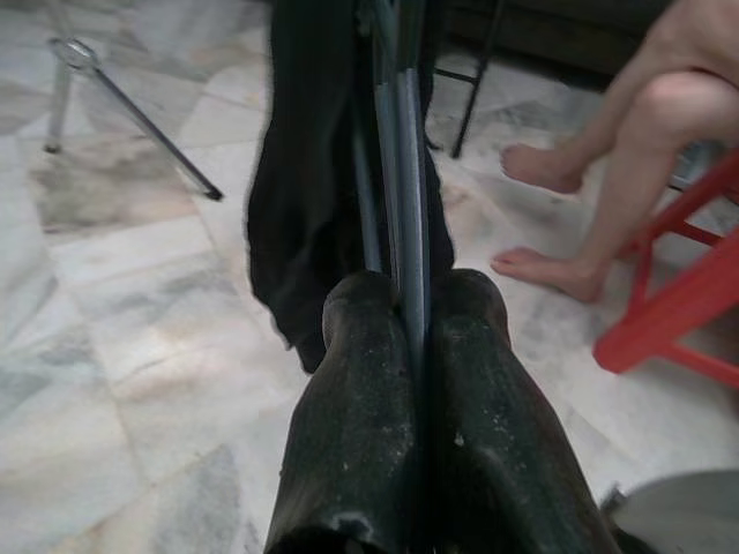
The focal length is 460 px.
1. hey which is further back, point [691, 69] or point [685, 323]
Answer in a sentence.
My answer is point [685, 323].
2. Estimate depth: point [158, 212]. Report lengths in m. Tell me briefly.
Close to 1.020m.
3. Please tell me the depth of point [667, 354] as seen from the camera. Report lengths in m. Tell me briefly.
0.820m or so.
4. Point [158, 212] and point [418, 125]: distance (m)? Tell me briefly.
Estimated: 1.059m.
